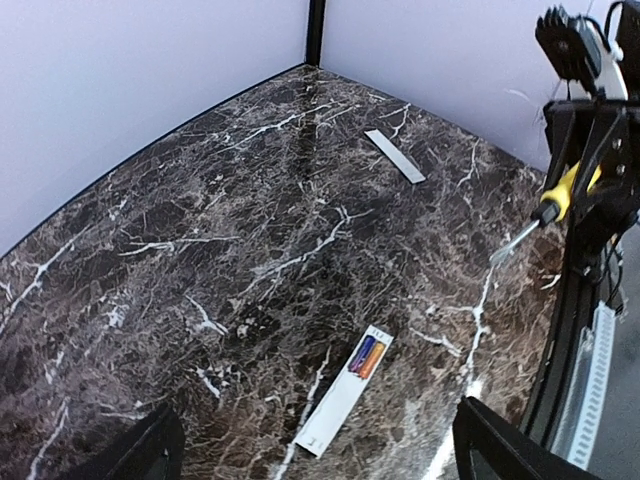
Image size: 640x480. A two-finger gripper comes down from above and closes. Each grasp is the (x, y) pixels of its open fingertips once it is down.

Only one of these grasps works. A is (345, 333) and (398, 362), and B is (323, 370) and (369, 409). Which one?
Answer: B

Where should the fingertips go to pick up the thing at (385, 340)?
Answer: [[324, 379], [365, 403]]

